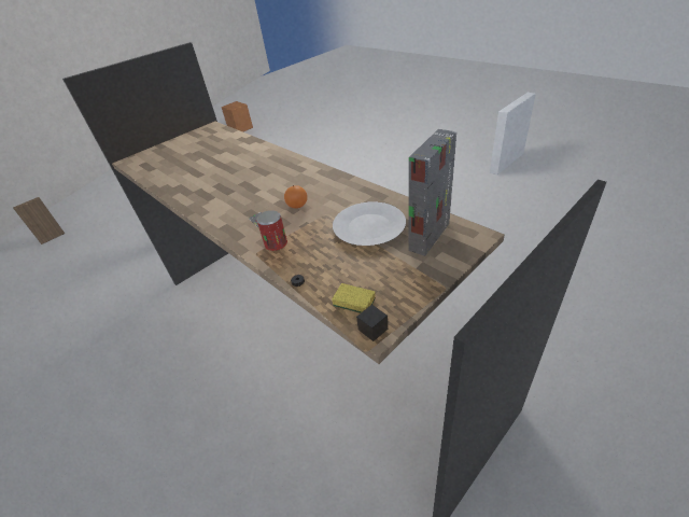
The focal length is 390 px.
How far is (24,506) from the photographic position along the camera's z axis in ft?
5.038

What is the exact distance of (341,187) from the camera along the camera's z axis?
1.493 meters

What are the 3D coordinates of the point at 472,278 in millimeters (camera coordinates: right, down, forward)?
(714, 111, 2203)

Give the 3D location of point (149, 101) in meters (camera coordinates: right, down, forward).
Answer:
(-0.942, -0.755, 1.898)

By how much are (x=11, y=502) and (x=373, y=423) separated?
146.1 centimetres

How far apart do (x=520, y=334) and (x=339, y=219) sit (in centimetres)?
65.6

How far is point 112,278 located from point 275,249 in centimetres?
183.9

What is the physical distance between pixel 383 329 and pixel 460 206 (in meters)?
1.995

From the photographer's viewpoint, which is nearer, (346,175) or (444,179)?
(444,179)

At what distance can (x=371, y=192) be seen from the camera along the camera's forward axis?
4.748 feet

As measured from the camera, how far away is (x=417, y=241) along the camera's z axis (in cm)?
113.5

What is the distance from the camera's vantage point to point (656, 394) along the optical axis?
160.1 centimetres

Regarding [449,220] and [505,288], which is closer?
[505,288]

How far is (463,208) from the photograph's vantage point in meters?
2.712

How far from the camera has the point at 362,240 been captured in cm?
122.2

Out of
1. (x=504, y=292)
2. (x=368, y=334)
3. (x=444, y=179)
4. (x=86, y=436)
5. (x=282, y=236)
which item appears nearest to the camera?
(x=504, y=292)

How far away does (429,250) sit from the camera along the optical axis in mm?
1164
